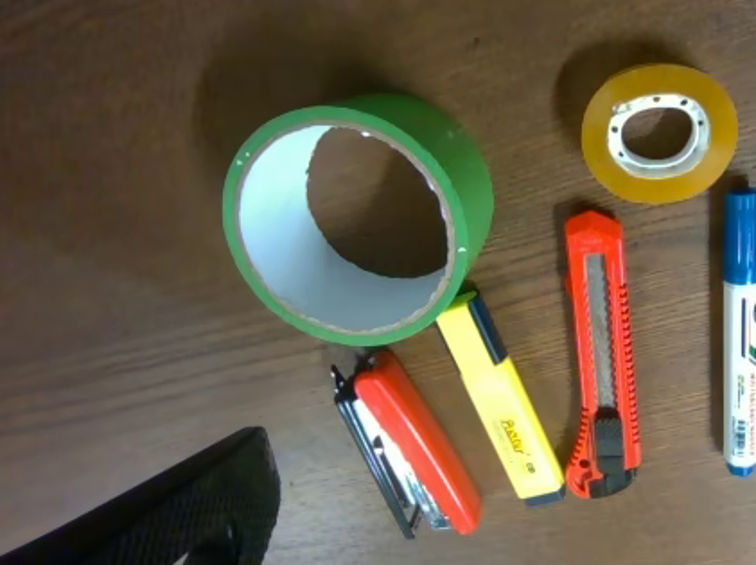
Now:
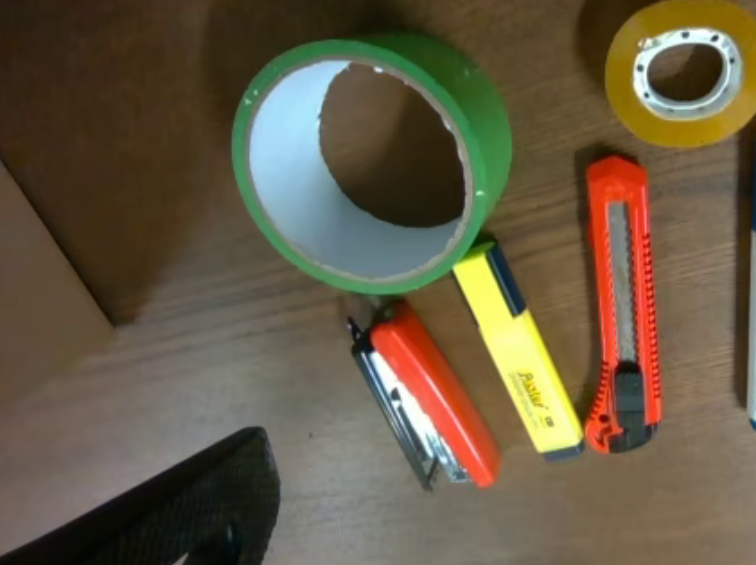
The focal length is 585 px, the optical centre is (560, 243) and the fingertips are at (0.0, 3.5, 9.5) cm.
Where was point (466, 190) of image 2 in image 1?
[449, 246]
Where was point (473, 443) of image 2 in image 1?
[455, 490]
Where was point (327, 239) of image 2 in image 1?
[314, 292]
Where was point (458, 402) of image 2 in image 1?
[440, 449]
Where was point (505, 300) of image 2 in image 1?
[487, 349]
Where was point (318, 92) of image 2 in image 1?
[307, 149]
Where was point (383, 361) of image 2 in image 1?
[366, 409]
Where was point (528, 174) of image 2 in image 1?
[509, 227]
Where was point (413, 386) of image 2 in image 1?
[396, 434]
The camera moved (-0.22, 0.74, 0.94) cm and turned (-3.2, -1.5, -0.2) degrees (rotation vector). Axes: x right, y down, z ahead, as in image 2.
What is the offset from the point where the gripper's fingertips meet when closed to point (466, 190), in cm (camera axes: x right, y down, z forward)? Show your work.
Match in image 1: (449, 246)
Lens distortion: small
Without the rotation = (449, 246) rotated by (3.2, 1.5, 0.2) degrees = (465, 213)
Disparity in y = 213 − 190 = 23 px
Pixels from centre = 213 − 243 = -30 px
Depth = (focal length × move down − pixels from centre × move ahead) ÷ disparity = (585 × 0.74 − (-30) × 0.94) ÷ 23 = (432.9 − (-28.2)) ÷ 23 = 461.1 ÷ 23 = 20.0 cm
Right of the camera = (x − centre x) × depth ÷ focal length = (466 − 560) × 20.0 ÷ 585 = -3.2 cm
Down from the camera = (y − centre y) × depth ÷ focal length = (190 − 243) × 20.0 ÷ 585 = -1.8 cm
Offset = (right, down, depth) − fingertips = (-3.2, -1.8, 20.0) − (0.0, 3.5, 9.5) = (-3.2, -5.3, 10.5) cm
Between the fingers? no
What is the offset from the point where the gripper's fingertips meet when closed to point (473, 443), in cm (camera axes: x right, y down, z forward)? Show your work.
Match in image 1: (455, 490)
Lens distortion: small
Without the rotation = (455, 490) rotated by (3.2, 1.5, 0.2) degrees = (472, 451)
Disparity in y = 451 − 443 = 8 px, too small to triangulate
Depth by eye ≈ 28.2 cm
Right of the camera = (x − centre x) × depth ÷ focal length = (473 − 560) × 28.2 ÷ 585 = -4.2 cm
Down from the camera = (y − centre y) × depth ÷ focal length = (443 − 243) × 28.2 ÷ 585 = 9.6 cm
Offset = (right, down, depth) − fingertips = (-4.2, 9.6, 28.2) − (0.0, 3.5, 9.5) = (-4.2, 6.1, 18.7) cm
Between the fingers? no
